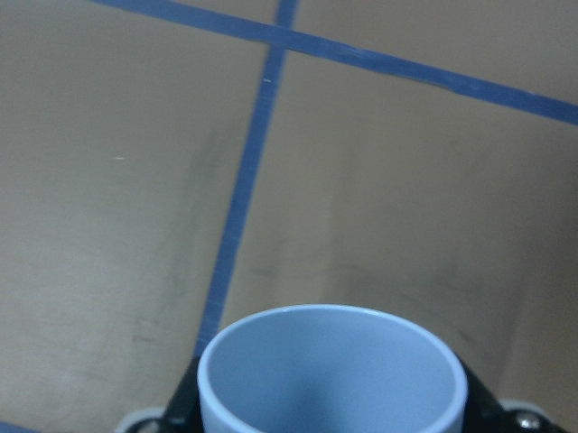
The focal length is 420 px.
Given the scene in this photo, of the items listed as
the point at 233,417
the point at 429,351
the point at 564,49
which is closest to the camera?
the point at 233,417

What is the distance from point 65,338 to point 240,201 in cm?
11.8

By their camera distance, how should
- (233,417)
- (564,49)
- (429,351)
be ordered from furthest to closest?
1. (564,49)
2. (429,351)
3. (233,417)

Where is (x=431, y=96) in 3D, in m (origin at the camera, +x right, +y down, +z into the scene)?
(0.071, -0.062, 0.212)

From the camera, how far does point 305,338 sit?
0.179m

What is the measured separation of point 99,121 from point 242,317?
0.410 ft

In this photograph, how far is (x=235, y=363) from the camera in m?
0.164

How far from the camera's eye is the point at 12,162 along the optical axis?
0.217m

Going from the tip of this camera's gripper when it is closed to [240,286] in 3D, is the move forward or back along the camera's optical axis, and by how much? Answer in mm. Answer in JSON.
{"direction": "forward", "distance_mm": 57}

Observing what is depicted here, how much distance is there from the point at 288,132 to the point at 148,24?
0.090 metres

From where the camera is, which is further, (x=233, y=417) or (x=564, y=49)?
(x=564, y=49)

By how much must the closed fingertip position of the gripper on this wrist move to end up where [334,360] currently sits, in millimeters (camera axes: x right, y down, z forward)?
(7, 3, 18)

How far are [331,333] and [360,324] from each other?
1.3cm

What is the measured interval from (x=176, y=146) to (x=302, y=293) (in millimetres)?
100

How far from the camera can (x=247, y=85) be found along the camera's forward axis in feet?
0.701

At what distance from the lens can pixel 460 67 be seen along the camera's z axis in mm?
211

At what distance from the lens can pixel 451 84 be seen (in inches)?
8.33

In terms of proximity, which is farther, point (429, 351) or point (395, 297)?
point (395, 297)

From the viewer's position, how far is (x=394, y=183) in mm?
214

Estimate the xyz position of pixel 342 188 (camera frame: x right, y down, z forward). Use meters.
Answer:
(0.027, -0.015, 0.214)

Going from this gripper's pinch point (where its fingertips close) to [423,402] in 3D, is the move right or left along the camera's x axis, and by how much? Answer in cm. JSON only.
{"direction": "right", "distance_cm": 3.7}

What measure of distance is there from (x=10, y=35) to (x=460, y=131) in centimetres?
23.6

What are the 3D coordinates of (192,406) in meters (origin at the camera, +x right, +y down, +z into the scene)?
(-0.028, 0.054, 0.121)

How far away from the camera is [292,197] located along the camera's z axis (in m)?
0.215

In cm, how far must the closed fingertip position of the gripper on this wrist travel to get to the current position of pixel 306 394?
2.4

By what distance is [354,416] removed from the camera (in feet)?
0.568
